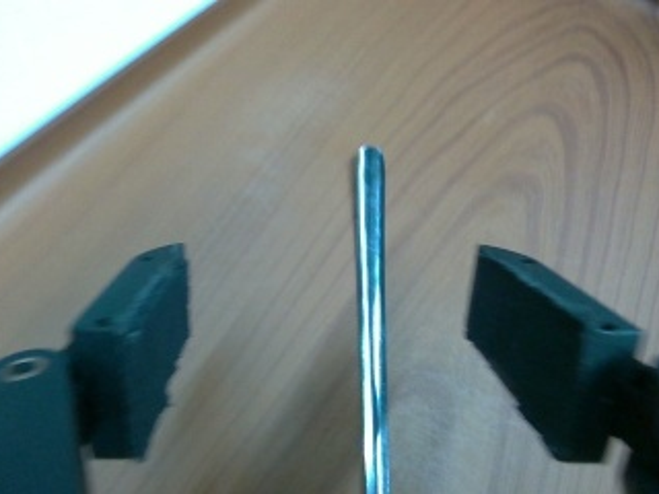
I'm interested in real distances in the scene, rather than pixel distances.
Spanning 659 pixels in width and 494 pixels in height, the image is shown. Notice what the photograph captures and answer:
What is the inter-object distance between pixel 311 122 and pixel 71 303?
0.108 metres

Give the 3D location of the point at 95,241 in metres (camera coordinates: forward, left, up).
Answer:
(0.135, 0.074, 0.002)

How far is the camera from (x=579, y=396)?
0.236 feet

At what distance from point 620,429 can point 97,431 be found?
3.13 inches

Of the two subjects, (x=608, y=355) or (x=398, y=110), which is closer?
(x=608, y=355)

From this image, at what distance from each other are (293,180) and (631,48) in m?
0.200

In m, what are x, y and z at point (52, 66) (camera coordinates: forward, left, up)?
(0.171, 0.112, 0.073)

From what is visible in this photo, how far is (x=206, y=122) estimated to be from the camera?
166 millimetres

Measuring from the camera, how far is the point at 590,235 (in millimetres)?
172

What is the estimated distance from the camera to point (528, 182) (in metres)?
0.180

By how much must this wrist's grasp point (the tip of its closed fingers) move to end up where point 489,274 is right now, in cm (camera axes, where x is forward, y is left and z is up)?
(-1.8, -3.3, 0.2)

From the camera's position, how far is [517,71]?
0.704 ft

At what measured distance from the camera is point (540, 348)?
80 millimetres

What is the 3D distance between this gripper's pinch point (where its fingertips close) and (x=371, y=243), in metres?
0.043

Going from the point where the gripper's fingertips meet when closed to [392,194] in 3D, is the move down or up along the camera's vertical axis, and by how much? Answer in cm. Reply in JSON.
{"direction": "up", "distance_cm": 2.7}

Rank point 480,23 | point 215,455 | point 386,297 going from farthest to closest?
point 480,23
point 386,297
point 215,455

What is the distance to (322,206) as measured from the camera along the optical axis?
0.157 m

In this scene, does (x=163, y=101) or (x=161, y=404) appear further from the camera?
(x=163, y=101)

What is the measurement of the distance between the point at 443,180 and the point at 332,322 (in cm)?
7.4

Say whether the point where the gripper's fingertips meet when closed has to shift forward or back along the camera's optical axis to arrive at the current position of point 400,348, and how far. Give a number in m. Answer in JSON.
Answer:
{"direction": "forward", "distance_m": 0.023}

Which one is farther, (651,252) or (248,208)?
(651,252)

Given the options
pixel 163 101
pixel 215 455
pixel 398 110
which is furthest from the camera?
pixel 398 110

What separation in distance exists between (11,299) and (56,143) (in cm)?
5.5

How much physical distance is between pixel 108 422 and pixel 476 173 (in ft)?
0.507

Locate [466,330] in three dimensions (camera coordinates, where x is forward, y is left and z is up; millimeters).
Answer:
(105, -31, -19)

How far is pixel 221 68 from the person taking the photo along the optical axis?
0.181 metres

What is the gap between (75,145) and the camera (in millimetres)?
148
